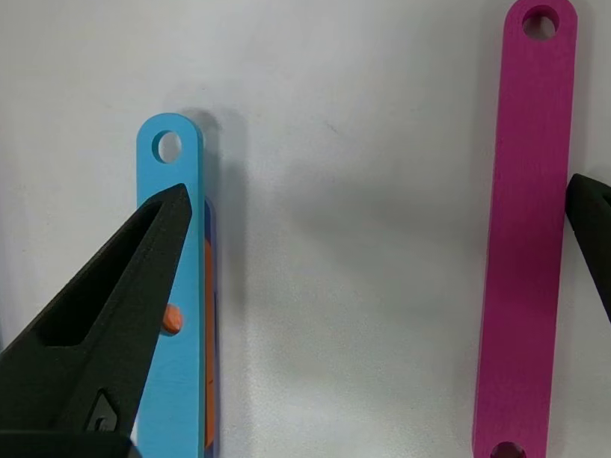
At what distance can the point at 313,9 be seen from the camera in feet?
0.47

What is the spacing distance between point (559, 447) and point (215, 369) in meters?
0.10

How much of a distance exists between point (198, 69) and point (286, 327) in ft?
0.28

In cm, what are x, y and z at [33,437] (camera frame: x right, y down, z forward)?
(-3.5, 2.7, 6.5)

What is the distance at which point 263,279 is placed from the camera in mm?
147

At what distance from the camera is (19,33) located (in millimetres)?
173

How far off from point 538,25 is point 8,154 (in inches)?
6.84

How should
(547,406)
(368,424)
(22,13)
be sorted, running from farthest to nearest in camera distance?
(22,13) → (368,424) → (547,406)

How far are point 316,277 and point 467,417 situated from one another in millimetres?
56

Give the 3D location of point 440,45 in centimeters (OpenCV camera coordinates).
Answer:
(3.8, -5.1, 13.2)

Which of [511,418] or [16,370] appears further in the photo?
[511,418]

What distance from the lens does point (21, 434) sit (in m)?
0.07

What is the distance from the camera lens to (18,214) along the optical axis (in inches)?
6.80

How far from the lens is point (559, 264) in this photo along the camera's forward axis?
11.7 centimetres

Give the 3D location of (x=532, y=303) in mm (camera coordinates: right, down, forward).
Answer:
(57, 19, 118)

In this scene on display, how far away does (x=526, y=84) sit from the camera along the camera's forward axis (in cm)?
11.9

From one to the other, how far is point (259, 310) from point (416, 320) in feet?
0.15

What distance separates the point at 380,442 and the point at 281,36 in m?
0.12

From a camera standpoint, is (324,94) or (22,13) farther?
(22,13)

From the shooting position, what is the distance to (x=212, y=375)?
14.7 cm

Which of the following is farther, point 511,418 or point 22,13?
point 22,13

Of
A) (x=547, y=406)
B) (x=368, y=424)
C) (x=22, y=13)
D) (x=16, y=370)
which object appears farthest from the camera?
(x=22, y=13)

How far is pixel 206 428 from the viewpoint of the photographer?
0.14 m
